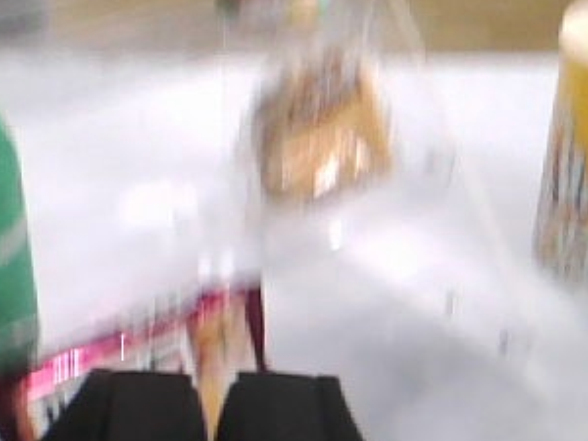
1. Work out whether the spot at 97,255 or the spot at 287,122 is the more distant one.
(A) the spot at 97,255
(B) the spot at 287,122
A
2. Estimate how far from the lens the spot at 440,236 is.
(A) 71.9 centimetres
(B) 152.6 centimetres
A
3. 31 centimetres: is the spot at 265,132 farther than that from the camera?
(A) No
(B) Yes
B
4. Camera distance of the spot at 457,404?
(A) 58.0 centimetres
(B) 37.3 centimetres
A
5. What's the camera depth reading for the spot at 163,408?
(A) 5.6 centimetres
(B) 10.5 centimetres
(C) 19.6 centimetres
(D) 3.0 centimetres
B
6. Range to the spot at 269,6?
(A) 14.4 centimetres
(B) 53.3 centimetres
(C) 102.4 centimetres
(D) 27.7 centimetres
B
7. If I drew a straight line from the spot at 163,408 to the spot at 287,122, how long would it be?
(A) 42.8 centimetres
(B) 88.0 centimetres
A
